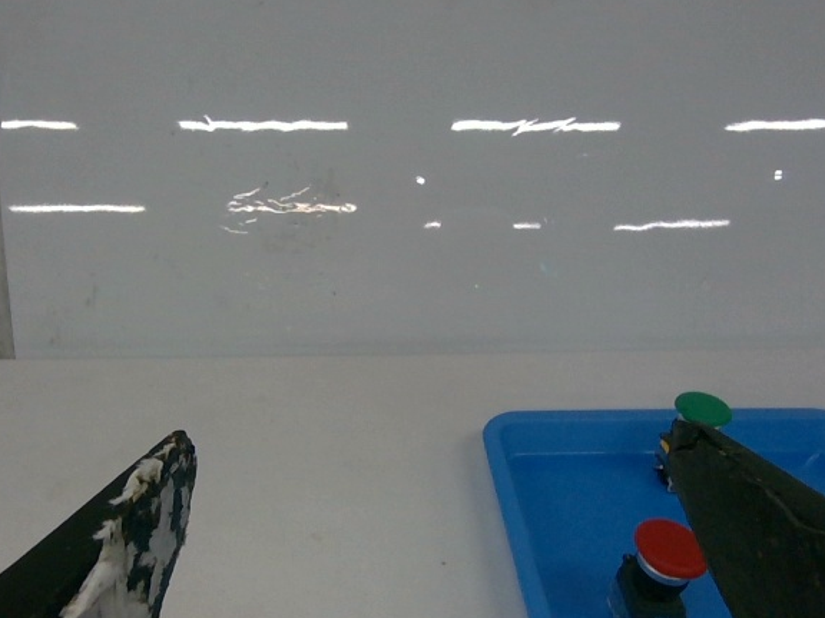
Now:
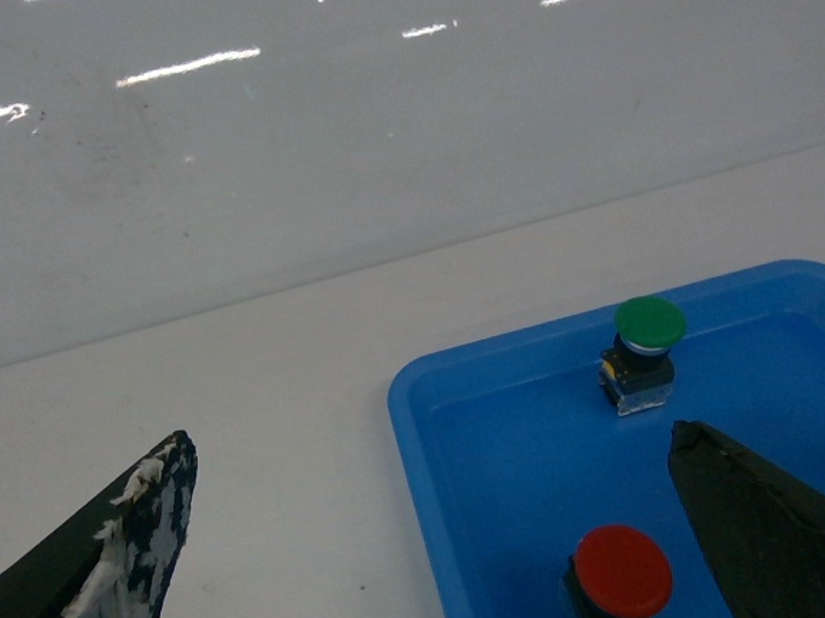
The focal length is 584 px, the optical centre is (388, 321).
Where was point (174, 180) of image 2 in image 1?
[339, 251]
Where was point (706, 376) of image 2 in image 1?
hidden
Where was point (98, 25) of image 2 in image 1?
[326, 135]
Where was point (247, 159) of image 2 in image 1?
[396, 248]
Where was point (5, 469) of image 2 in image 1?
[157, 430]
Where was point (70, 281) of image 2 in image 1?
[236, 308]
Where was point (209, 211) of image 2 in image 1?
[357, 280]
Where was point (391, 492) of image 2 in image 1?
[473, 506]
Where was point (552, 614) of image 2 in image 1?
[601, 612]
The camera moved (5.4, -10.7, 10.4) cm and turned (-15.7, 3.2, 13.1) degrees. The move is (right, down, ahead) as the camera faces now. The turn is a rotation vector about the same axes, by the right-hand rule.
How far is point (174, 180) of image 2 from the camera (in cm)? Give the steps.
Match in image 1: (339, 251)
Lens distortion: small
Corrected for the turn = (339, 251) rotated by (15.7, -3.2, -13.1) degrees = (266, 97)
Disparity in x = 266 - 174 = 92 px
Pixels from centre = 266 - 388 = -122 px
Depth = (focal length · move right - pixels from centre · move ahead) / disparity = (584 · 5.4 - (-122) · 10.4) / 92 = (3153.6 - (-1268.8)) / 92 = 4422.4 / 92 = 48.1 cm
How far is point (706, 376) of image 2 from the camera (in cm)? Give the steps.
Match in image 1: hidden, so can't triangulate
Depth by eye ≈ 38.9 cm
